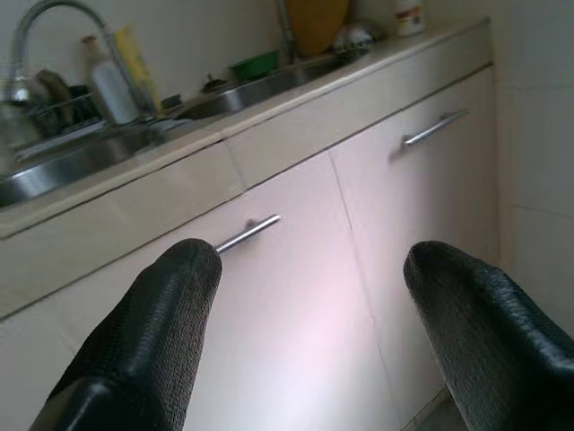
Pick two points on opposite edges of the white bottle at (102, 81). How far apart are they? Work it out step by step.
Actual size ≈ 7.3 cm
Edges: (92, 87), (121, 73)
Apparent size = sqrt((121 - 92)^2 + (87 - 73)^2) = 32 px
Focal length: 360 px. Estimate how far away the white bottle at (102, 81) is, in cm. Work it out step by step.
Depth = focal length * actual size / apparent size = 360 * 7.3 / 32 = 82.1 cm
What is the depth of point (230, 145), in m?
0.43
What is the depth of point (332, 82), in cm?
50.1
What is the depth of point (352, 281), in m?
0.62
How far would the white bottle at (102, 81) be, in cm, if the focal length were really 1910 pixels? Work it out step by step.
Depth = focal length * actual size / apparent size = 1910 * 7.3 / 32 = 435.7 cm
